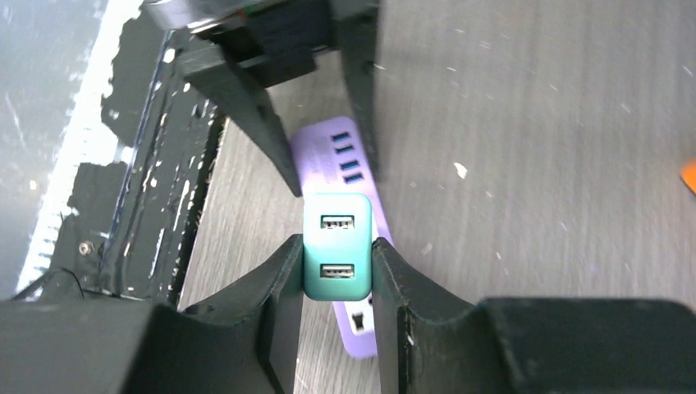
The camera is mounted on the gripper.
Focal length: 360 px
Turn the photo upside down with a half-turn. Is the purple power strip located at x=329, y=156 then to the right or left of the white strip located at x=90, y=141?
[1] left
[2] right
[1] left
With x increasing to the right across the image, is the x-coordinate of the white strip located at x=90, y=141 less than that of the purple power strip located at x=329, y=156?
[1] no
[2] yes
[2] yes
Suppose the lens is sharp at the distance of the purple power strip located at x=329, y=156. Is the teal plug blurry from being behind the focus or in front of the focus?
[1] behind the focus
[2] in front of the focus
[2] in front of the focus
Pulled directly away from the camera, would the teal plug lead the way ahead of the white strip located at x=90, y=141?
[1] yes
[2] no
[2] no
